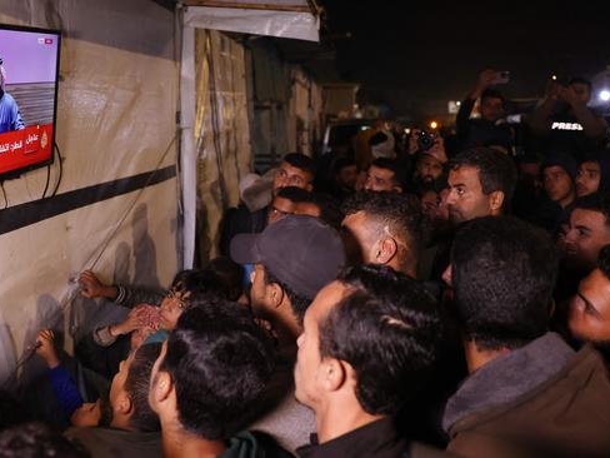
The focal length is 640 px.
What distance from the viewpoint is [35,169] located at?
2.98m

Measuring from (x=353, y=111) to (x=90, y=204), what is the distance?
24.4 metres

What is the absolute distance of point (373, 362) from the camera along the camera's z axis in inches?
59.5

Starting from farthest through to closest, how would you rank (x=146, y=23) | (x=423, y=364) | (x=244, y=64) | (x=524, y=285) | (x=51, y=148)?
(x=244, y=64)
(x=146, y=23)
(x=51, y=148)
(x=524, y=285)
(x=423, y=364)

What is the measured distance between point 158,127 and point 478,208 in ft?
8.21

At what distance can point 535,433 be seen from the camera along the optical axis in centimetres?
171

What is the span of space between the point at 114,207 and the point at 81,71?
2.99ft

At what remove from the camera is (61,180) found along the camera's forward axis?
331 centimetres

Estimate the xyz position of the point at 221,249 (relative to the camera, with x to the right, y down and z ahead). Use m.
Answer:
(-0.79, 0.20, 6.04)

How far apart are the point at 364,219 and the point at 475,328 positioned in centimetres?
86

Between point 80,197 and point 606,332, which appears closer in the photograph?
point 606,332

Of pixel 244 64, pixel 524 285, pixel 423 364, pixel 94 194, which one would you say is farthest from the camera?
pixel 244 64

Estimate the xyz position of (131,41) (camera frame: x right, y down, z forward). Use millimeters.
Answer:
(-1173, -1265, 4266)

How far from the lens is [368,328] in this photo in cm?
153

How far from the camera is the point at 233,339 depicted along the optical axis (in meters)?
1.83

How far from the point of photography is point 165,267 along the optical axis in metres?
5.13

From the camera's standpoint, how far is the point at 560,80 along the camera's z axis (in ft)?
20.7

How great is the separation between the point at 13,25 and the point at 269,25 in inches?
92.4

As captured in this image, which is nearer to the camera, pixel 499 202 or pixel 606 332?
pixel 606 332

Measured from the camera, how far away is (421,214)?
2.92 metres

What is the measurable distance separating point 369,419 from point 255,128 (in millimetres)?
7987

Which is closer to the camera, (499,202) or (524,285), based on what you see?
(524,285)

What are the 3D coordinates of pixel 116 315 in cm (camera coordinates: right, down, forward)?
(-121, 56, 405)
